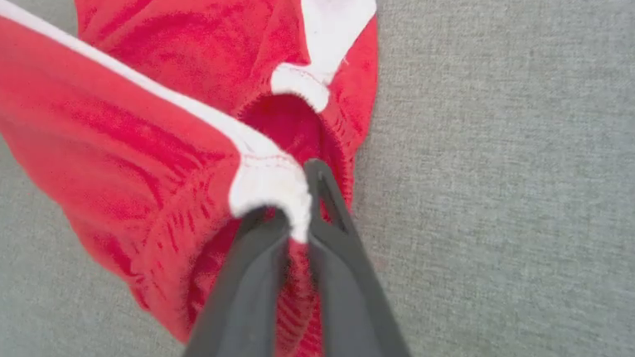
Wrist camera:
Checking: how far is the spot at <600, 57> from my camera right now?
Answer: Approx. 14.9 cm.
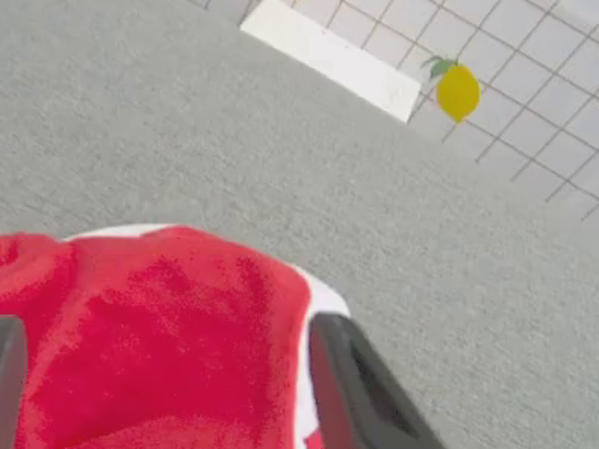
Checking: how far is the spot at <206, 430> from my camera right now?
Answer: Approx. 16.3 cm.
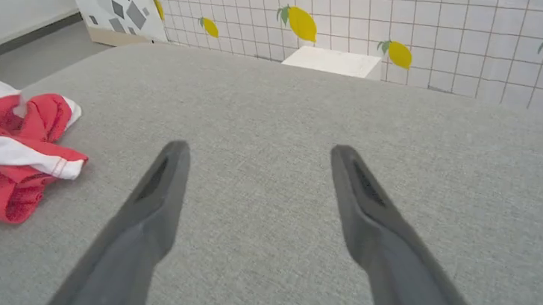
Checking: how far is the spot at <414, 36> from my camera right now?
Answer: Approx. 81.4 cm.
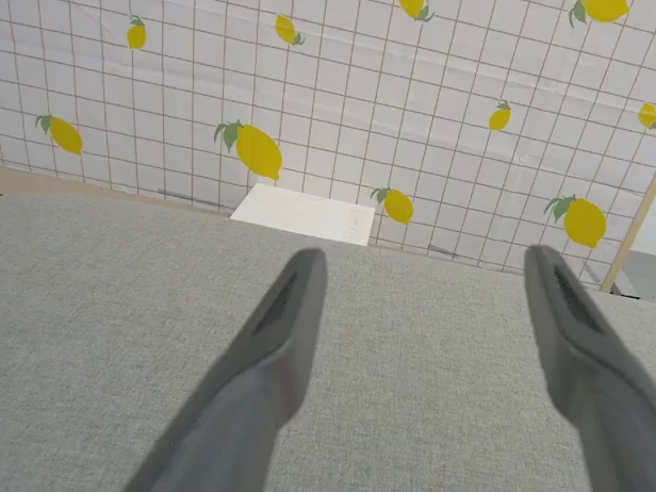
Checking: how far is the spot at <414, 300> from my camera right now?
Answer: Approx. 37.1 cm.
